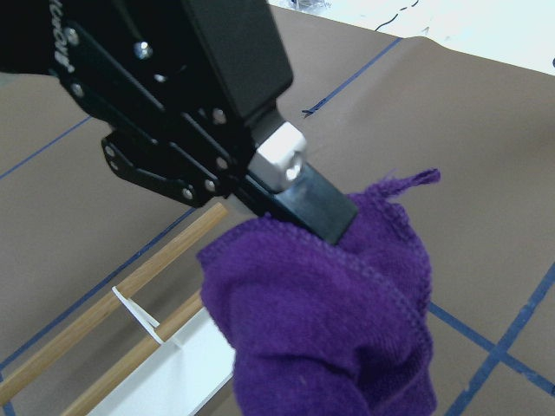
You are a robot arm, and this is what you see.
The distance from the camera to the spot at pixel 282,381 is 144mm.
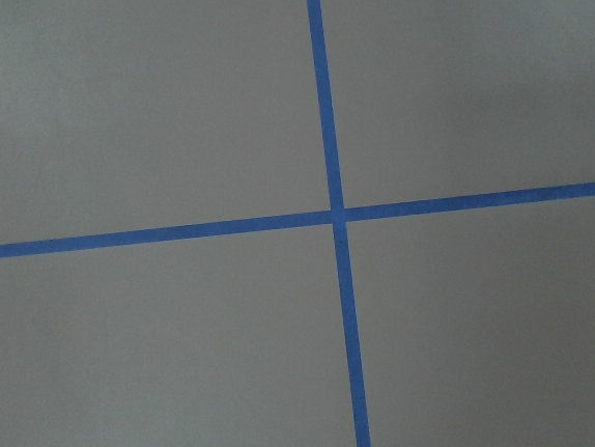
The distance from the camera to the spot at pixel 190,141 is 355mm.
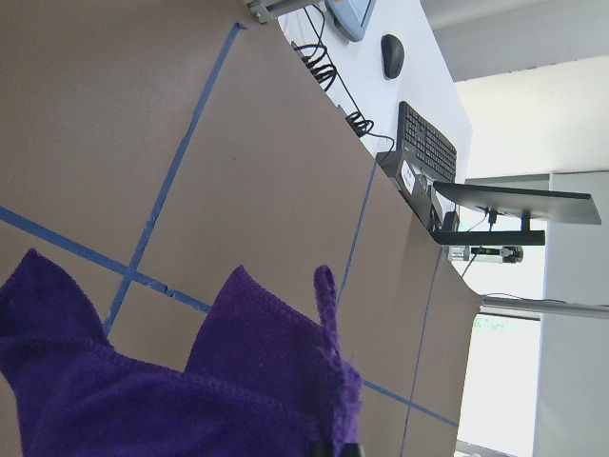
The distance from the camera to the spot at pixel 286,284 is 665mm.
